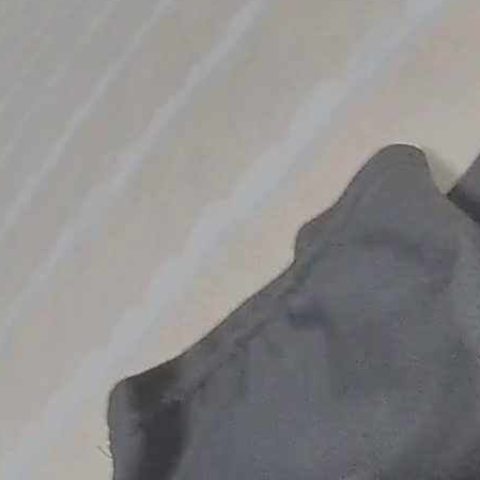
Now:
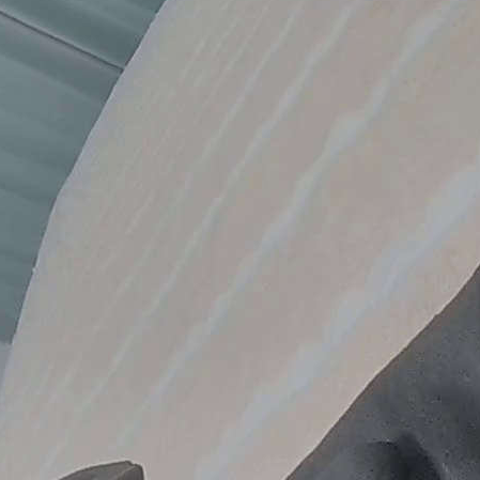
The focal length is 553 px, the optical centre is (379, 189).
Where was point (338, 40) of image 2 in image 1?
out of view
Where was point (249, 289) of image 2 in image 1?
[175, 126]
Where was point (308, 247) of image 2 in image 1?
[255, 66]
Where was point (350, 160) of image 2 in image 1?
out of view
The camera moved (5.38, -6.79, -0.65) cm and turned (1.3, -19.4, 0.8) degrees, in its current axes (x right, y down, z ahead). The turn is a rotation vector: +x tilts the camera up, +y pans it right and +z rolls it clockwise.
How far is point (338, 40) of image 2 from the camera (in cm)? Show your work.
Same point in image 1: out of view, so can't triangulate
Depth by eye ≈ 28.3 cm
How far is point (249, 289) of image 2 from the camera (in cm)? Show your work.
Same point in image 1: (175, 126)
Lens distortion: too large to triangulate
Depth by eye ≈ 25.5 cm
